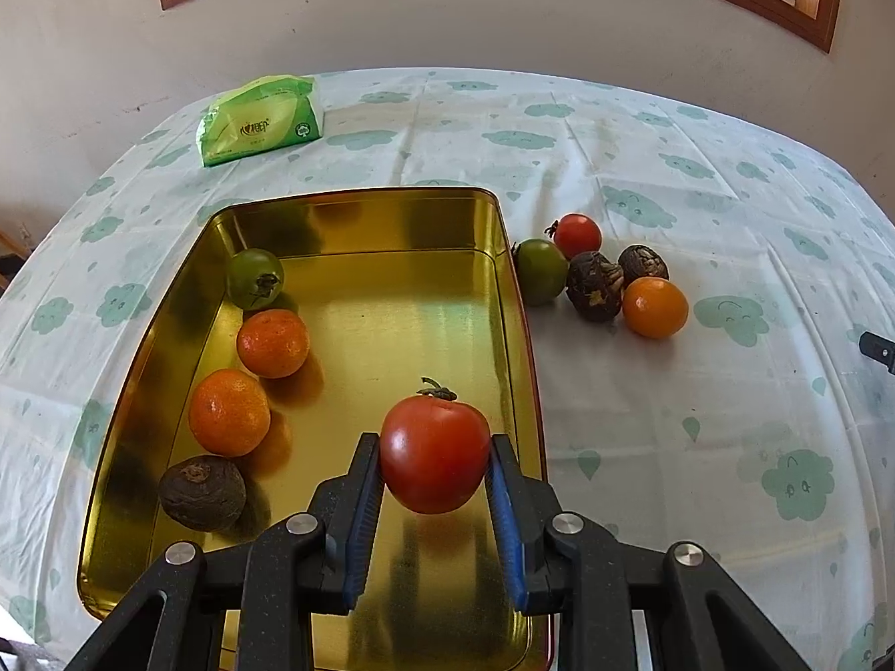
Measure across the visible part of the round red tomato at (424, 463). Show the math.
Actual span ≈ 3.3 cm
Edge pixels: (399, 501), (465, 402)
Span in the image = √((465 - 399)² + (501 - 402)²) = 119 px
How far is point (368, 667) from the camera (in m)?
0.12
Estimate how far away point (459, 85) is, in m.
0.47
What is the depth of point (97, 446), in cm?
17.7
